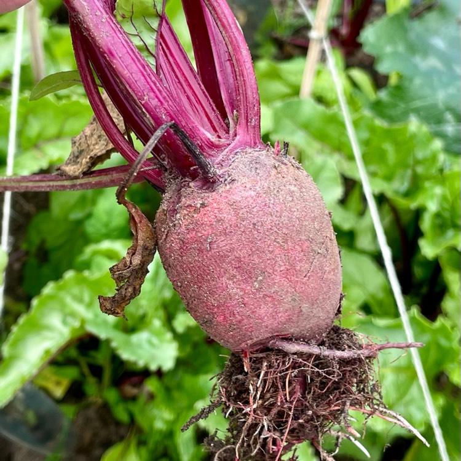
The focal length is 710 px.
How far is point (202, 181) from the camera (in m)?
0.289
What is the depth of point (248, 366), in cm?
30.3
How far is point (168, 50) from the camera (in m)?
0.299
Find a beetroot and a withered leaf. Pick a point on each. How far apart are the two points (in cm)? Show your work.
Beetroot: pixel (251, 251), depth ~ 28.6 cm
Withered leaf: pixel (131, 262), depth ~ 28.1 cm
Gap in the image plane ~ 4.8 cm
Depth gap = 28.6 - 28.1 = 0.5 cm
Distance = sqrt(gap in the image plane**2 + depth gap**2) = sqrt(4.8**2 + 0.5**2) = 4.8 cm
